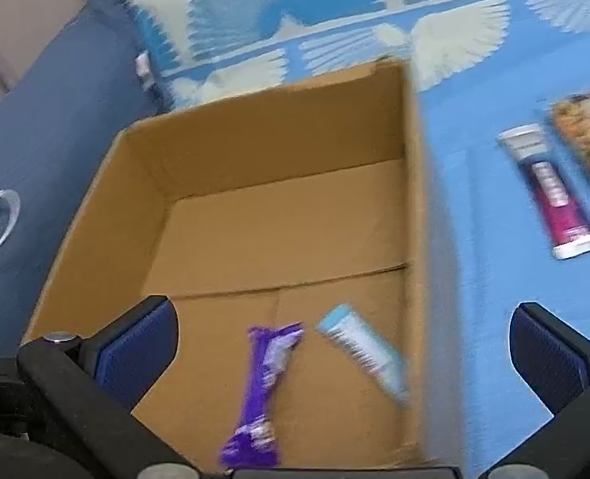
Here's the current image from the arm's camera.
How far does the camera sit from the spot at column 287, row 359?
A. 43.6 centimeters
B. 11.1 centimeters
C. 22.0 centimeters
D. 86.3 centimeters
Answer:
A. 43.6 centimeters
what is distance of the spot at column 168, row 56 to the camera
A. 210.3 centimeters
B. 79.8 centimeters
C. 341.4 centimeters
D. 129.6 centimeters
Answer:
B. 79.8 centimeters
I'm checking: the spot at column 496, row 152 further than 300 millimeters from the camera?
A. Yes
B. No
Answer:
A. Yes
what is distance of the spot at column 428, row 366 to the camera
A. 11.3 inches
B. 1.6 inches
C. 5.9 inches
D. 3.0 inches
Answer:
A. 11.3 inches
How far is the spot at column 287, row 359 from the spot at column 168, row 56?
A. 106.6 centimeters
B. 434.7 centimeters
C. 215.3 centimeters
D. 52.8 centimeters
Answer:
D. 52.8 centimeters
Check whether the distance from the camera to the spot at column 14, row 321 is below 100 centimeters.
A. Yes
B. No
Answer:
A. Yes
